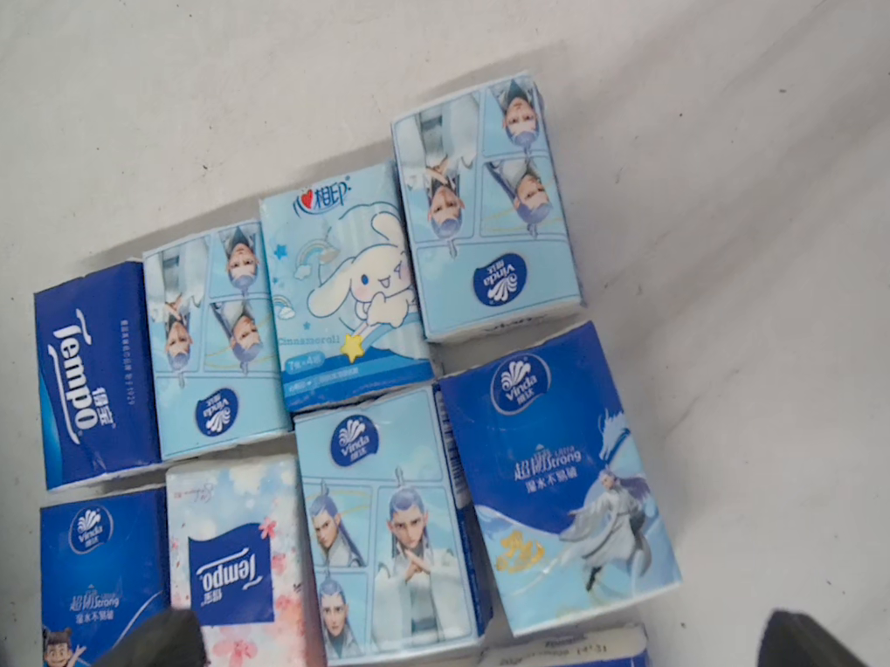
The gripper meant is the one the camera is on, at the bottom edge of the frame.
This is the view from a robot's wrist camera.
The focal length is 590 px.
Would moving the gripper 9 inches in its pointing direction leave it still before the light-blue packet @ 220,407? No
How far must the end effector travel sideways and vertically to aim directly at the blue packet @ 477,170 in inches? Tell me briefly. Roughly 0.1 inches left and 1.6 inches up.
how far sideways is the light-blue packet @ 220,407 from the tool tip
Measure in inches. Tell me briefly. 3.6 inches left, roughly.
How far is it, along the gripper's heading, from the fingertips to the blue packet @ 477,170 in inches? Tell me briefly. Looks like 5.0 inches.
